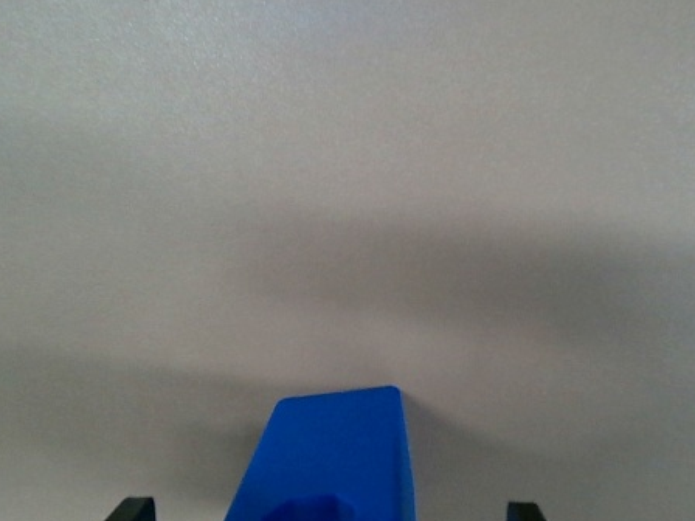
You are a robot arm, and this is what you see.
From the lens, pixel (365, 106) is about 19.5 cm away.
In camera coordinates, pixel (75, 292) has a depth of 21.5 cm.
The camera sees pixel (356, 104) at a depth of 19.5 cm.
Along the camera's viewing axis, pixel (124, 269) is 21.2 cm out.
